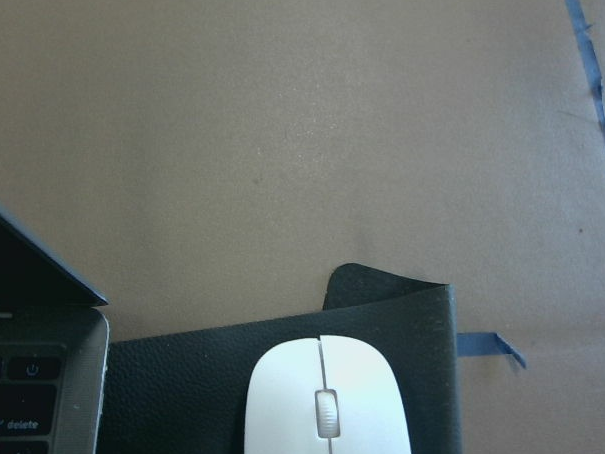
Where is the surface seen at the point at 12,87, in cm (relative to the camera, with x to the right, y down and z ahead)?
(-13.0, -6.3, 20.6)

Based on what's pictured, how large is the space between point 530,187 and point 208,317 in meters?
0.170

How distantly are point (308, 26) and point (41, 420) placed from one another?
214mm

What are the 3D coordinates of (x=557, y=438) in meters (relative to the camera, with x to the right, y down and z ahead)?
(0.108, 0.089, 0.197)

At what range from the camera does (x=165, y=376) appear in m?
0.176

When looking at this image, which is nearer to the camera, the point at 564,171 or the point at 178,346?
the point at 178,346

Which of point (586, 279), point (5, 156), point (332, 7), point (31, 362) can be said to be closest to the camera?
point (31, 362)

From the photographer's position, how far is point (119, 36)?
0.224m

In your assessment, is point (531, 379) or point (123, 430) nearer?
point (123, 430)

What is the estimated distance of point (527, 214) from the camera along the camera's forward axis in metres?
0.230

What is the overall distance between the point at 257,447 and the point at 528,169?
0.186m

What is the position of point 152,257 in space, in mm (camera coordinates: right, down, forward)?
(-62, 13, 193)

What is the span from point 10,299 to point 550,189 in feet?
0.798

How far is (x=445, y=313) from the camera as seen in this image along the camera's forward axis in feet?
0.617

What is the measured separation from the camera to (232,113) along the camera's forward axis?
221 millimetres

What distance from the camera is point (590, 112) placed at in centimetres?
25.8

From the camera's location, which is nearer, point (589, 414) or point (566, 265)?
point (589, 414)

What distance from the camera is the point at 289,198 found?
0.212 metres

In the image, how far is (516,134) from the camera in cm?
24.5

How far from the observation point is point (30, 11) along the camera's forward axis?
0.220 metres

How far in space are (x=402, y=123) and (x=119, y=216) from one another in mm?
142

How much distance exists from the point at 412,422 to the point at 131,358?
10.9cm

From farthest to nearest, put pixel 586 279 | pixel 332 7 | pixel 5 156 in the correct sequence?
pixel 332 7 > pixel 586 279 > pixel 5 156
